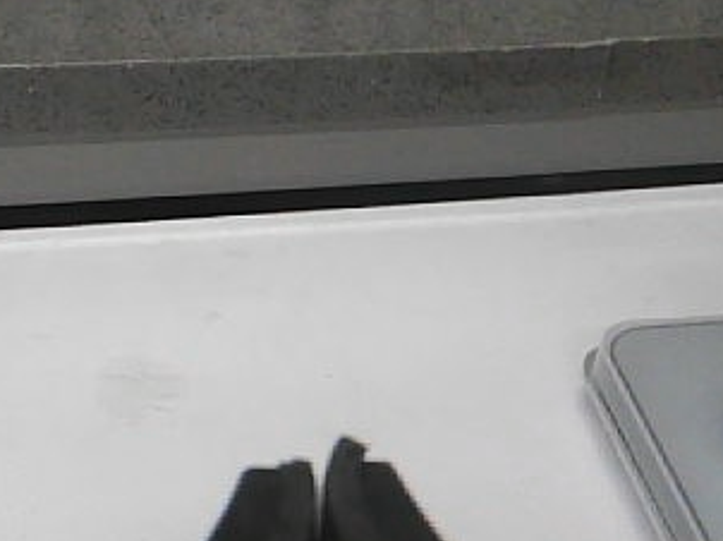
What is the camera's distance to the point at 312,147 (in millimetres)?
628

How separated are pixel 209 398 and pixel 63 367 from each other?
2.75 inches

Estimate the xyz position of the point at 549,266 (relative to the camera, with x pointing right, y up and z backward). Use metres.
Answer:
(0.097, 0.002, -0.612)

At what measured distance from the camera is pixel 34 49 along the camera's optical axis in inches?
22.27

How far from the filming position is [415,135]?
63.8cm

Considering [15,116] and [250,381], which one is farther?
[15,116]

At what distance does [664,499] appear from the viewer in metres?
0.451

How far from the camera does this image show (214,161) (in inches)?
24.44

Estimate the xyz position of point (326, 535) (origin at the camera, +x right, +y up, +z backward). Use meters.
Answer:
(-0.003, -0.025, -0.111)

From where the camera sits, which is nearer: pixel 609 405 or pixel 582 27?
pixel 609 405

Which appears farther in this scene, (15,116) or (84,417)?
(15,116)

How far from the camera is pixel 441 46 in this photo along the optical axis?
593 mm

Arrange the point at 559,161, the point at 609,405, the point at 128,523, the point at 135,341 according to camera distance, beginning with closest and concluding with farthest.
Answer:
the point at 128,523, the point at 609,405, the point at 135,341, the point at 559,161

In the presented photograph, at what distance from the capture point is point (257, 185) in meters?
0.636

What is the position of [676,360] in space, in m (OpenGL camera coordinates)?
(0.132, -0.038, -0.500)

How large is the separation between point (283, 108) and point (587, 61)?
0.521ft

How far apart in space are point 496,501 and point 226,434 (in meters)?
0.117

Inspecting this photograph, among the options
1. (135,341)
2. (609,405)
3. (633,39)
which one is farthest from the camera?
(633,39)

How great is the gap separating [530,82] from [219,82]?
0.527 feet

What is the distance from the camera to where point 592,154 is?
0.670 m

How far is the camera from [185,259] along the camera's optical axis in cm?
59.7

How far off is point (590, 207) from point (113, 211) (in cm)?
26.3

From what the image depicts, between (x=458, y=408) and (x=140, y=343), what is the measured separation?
150 millimetres
